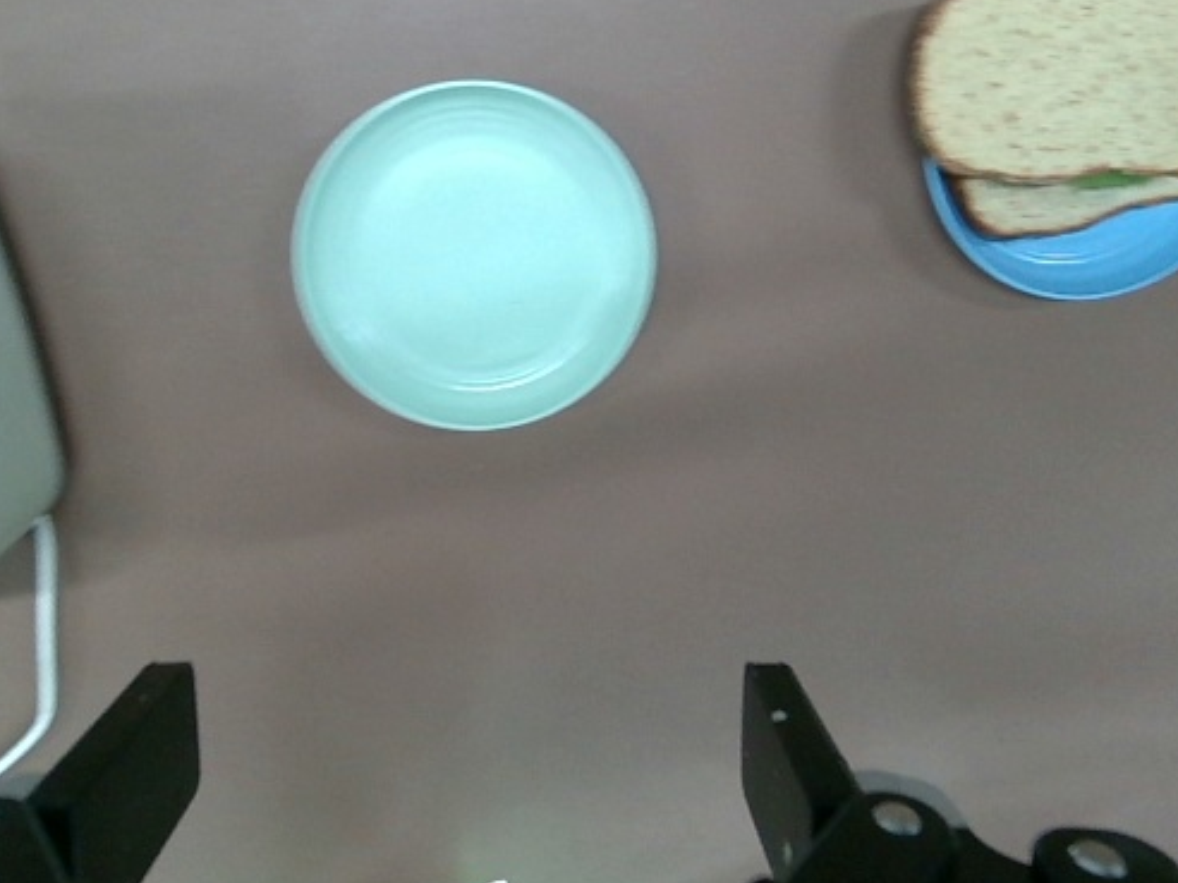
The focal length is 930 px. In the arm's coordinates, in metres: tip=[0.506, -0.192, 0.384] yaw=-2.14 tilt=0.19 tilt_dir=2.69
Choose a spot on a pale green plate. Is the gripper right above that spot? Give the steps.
Pale green plate: at (472, 250)
Going straight down, the gripper lands at: (497, 254)
Gap right in the picture ≈ -0.014 m
Gap up in the picture ≈ 0.004 m
Picture right, in the arm's axes = (cos(yaw), sin(yaw)) = (cos(-2.14), sin(-2.14)) = (-0.539, -0.842)
Picture up, in the arm's axes = (-sin(yaw), cos(yaw)) = (0.842, -0.539)
Move = gap right * picture right + gap up * picture up = -0.014 * (-0.539, -0.842) + 0.004 * (0.842, -0.539) = (0.011, 0.010) m
Goal = tip + move = (0.506, -0.192) + (0.011, 0.010) = (0.517, -0.182) m
Length of the move = sqrt(0.011^2 + 0.010^2) = 0.015 m
Lined up (within 0.02 m)? 0.015 < 0.02, so yes
